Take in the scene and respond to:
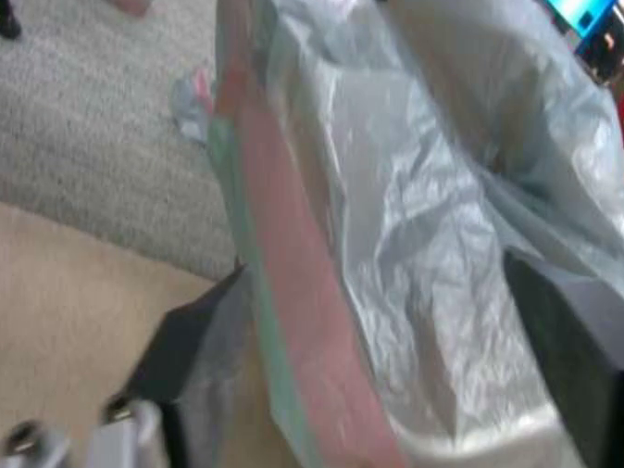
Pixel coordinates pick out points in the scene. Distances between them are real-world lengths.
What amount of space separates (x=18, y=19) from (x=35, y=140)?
209 mm

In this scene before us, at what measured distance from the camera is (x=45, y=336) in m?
0.472

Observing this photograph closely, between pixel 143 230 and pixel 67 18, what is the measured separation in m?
0.363

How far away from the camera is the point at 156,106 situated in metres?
0.810

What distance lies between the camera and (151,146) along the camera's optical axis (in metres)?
0.739

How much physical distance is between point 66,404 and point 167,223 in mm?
257

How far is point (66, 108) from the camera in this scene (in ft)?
2.212

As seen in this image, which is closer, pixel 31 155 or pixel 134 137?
pixel 31 155

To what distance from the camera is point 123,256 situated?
586mm

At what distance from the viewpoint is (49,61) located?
0.708 meters

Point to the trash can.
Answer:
(467, 449)

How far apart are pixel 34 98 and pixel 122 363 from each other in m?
0.336

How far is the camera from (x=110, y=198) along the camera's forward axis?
0.628 meters

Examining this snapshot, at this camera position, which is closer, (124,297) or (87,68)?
(124,297)

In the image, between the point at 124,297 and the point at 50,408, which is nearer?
the point at 50,408

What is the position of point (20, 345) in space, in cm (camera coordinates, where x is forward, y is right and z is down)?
(45.3, -28.0, 8.1)

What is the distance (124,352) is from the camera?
0.513 metres

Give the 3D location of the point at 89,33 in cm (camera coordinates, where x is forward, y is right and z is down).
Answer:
(80.8, -38.3, -26.0)
